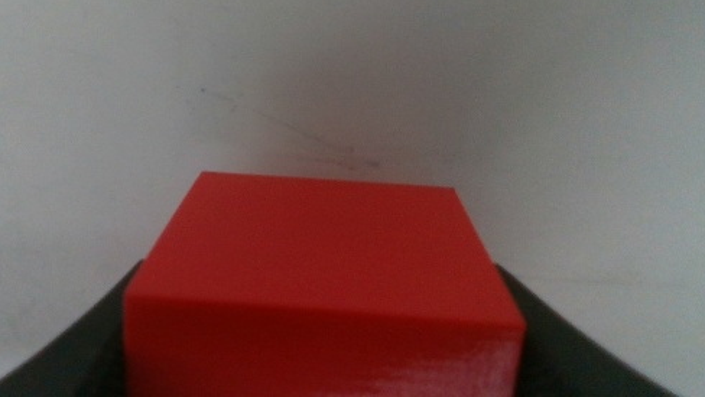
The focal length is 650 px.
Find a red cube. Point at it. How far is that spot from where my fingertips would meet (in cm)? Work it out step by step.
Where the fingertips would meet: pixel (306, 316), depth: about 11.9 cm
Red cube: pixel (315, 289), depth: about 8.8 cm
Forward = object depth - fingertip depth = 8.8 - 11.9 = -3.1 cm
Right of the fingertips: about -0.1 cm
Down from the fingertips: about -1.2 cm
Distance = sqrt(forward^2 + right^2 + down^2) = sqrt((-3.1)^2 + (-0.1)^2 + (-1.2)^2) = 3.3 cm
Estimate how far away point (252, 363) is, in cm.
8.6
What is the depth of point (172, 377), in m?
0.087
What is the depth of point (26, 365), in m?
0.082
